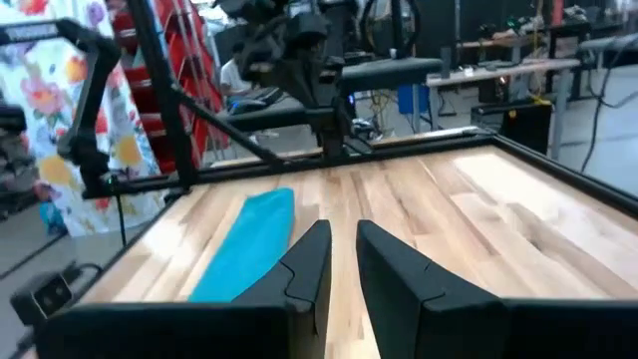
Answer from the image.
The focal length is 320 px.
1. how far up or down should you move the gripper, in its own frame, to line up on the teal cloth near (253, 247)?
down by 19.7 cm
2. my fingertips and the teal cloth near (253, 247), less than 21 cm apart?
no
